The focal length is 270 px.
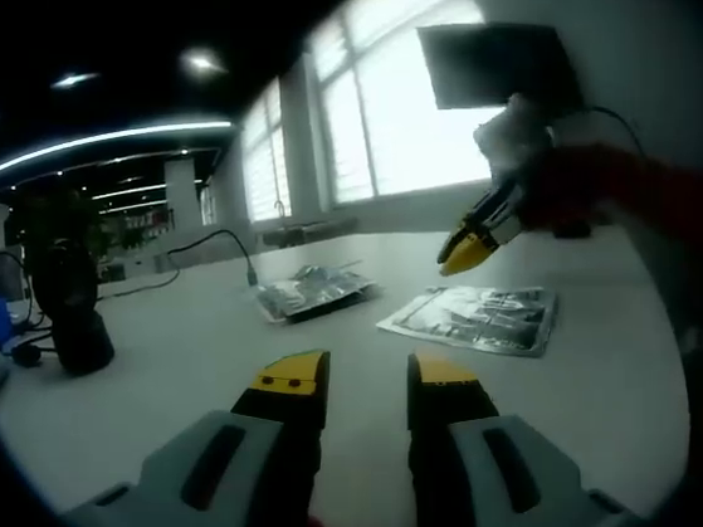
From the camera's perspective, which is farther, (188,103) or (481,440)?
(188,103)

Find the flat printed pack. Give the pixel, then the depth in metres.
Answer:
[477,317], 0.239 metres

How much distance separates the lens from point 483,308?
25.3 cm

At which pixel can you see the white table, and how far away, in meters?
(175, 364), 0.224 meters

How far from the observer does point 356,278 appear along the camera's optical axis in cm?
41.2

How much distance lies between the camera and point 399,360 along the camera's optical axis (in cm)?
19.8

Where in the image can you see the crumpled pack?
[316,291]

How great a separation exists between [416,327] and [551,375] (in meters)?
0.14

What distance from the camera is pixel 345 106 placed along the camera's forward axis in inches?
76.24

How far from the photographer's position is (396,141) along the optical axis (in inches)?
65.50

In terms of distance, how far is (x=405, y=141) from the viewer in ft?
5.28

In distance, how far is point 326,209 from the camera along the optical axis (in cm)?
243.7

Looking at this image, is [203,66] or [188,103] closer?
[203,66]

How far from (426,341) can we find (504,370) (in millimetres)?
80

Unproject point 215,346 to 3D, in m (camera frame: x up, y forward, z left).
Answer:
(-0.098, 0.268, 0.156)

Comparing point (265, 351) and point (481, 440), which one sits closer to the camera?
point (481, 440)

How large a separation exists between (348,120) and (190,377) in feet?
7.13

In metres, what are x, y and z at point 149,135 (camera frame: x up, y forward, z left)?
(1.857, 2.811, 3.124)

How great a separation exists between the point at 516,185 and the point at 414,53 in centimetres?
168.2

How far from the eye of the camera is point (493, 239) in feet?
0.81
